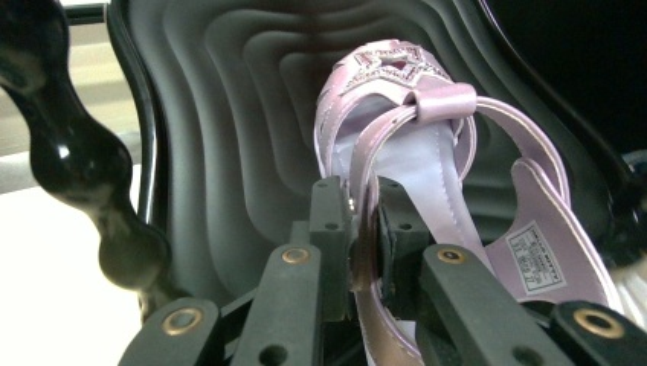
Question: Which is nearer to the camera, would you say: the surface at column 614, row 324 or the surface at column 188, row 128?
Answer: the surface at column 614, row 324

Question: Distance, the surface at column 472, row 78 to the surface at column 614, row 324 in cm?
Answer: 22.5 centimeters

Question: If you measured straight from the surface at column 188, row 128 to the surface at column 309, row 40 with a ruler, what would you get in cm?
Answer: 10.8 centimeters

